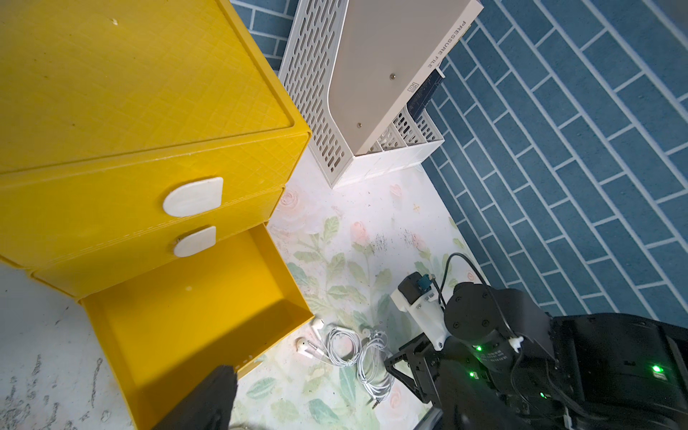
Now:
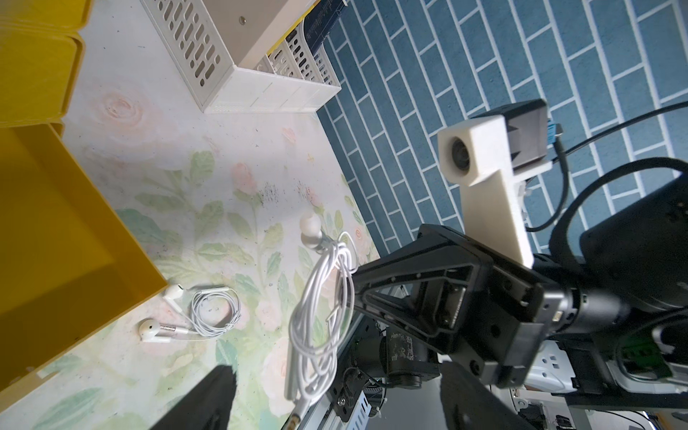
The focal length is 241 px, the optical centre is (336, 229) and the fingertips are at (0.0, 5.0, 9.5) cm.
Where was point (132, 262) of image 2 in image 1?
[293, 297]
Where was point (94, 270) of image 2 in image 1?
[274, 302]
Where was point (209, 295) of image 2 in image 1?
[340, 332]
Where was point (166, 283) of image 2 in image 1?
[313, 315]
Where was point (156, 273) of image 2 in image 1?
[306, 306]
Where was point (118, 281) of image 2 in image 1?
[285, 310]
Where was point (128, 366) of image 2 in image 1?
[288, 368]
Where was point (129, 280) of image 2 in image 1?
[290, 310]
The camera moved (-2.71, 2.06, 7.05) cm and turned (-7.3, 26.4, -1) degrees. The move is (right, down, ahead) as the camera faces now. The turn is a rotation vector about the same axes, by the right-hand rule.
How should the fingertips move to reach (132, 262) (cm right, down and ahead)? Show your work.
Same point in image 1: (293, 297)
Lens distortion: small
Without the rotation = (293, 297) rotated by (7.3, -26.4, 1) degrees = (160, 273)
Disparity in x = 160 - 132 = 28 px
Pixels from centre = 160 - 336 = -176 px
Depth = (focal length × move right - pixels from centre × move ahead) / disparity = (241 × (-2.71) - (-176) × 7.05) / 28 = (-653.11 - (-1240.8)) / 28 = 587.69 / 28 = 21.0 cm
Right of the camera ≈ -17.8 cm
Down from the camera ≈ 2.5 cm
Offset = (right, down, depth) - fingertips = (-17.8, 2.5, 21.0) - (0.0, 5.0, 9.5) = (-17.8, -2.5, 11.5) cm
Between the fingers? no
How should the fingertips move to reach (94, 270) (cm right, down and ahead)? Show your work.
Same point in image 1: (274, 302)
Lens distortion: small
Without the rotation = (274, 302) rotated by (7.3, -26.4, 1) degrees = (132, 282)
Disparity in x = 132 - 94 = 38 px
Pixels from centre = 132 - 336 = -204 px
Depth = (focal length × move right - pixels from centre × move ahead) / disparity = (241 × (-2.71) - (-204) × 7.05) / 38 = (-653.11 - (-1438.2)) / 38 = 785.09 / 38 = 20.7 cm
Right of the camera ≈ -20.8 cm
Down from the camera ≈ 3.1 cm
Offset = (right, down, depth) - fingertips = (-20.8, 3.1, 20.7) - (0.0, 5.0, 9.5) = (-20.8, -1.9, 11.2) cm
Between the fingers? no
